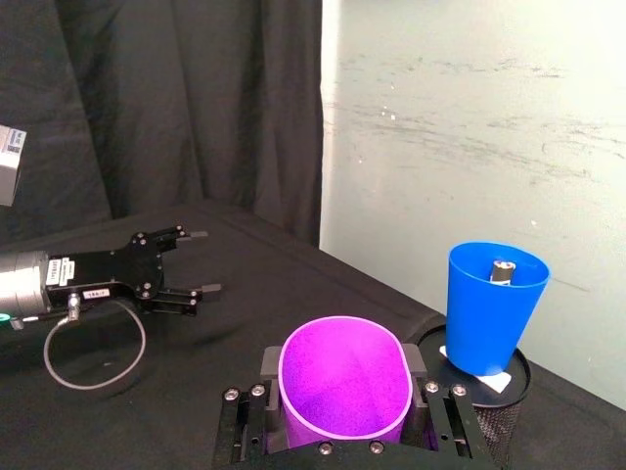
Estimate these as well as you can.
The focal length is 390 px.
* **line length the purple cup seen at (343,383) to the blue cup seen at (496,305):** 12.5 cm
* **the blue cup seen at (496,305) depth:** 23.8 cm
* **the purple cup seen at (343,383) z distance from camera:** 16.8 cm
* **pixel (325,77) distance to camera:** 92.3 cm
* **farther-by pixel (235,27) vs pixel (607,297):** 15.8 cm
